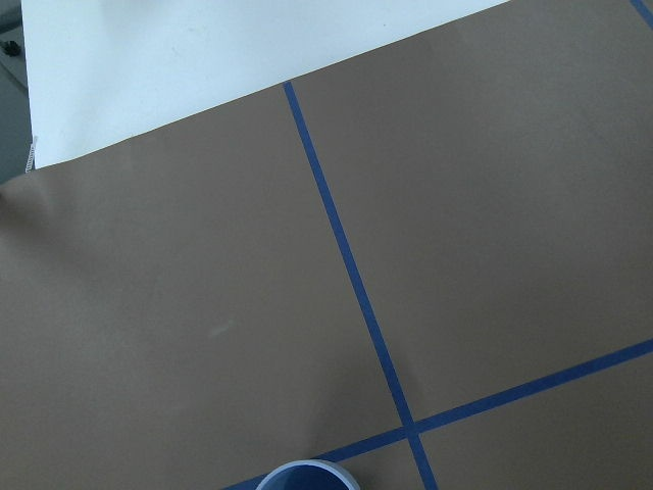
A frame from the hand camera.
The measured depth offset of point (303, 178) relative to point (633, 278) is 0.08 m.
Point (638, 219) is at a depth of 0.44 m.
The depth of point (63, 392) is 0.46 m.
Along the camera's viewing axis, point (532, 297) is 0.43 m out.
